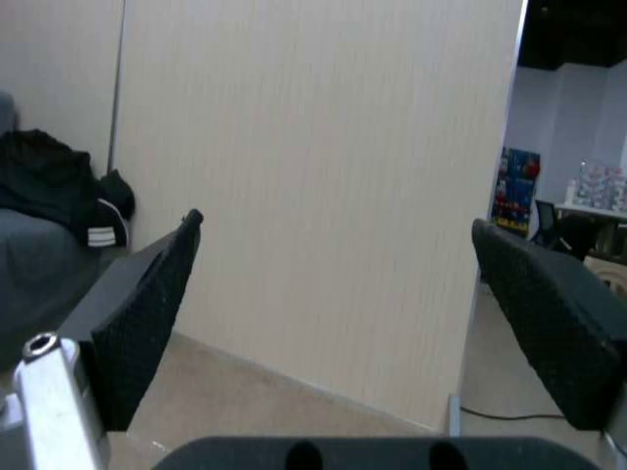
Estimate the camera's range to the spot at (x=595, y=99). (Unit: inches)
About 199.0 inches from the camera.

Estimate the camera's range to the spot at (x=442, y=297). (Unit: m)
0.947 meters.

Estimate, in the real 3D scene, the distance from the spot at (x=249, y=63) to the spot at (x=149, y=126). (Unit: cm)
approx 41.4 centimeters

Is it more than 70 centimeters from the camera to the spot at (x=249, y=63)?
Yes

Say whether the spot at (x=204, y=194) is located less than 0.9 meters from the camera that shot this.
No

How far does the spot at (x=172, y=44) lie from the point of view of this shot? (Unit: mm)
That's 1095 millimeters.

